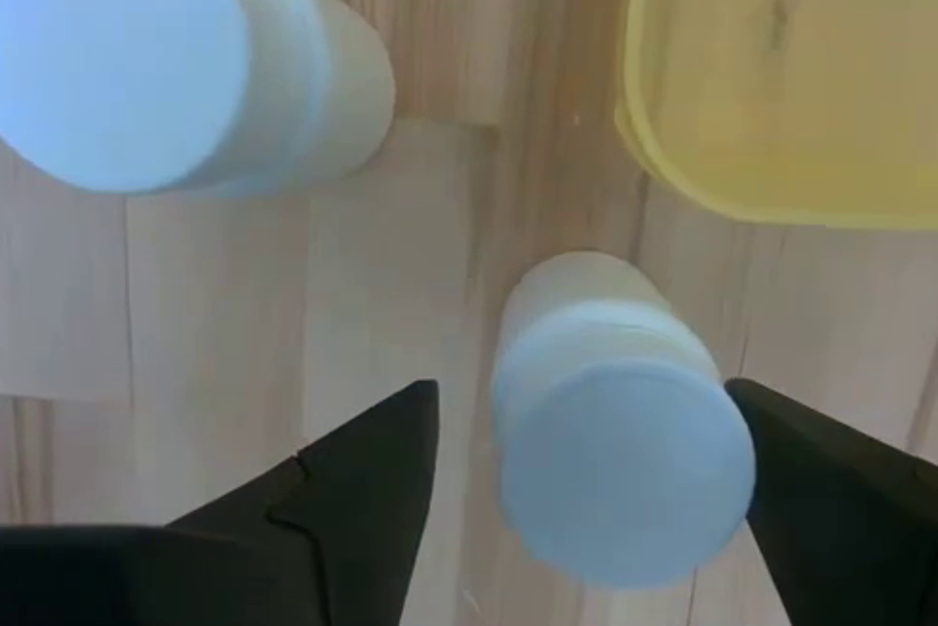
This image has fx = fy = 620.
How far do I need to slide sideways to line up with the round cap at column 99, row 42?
6.0 cm left

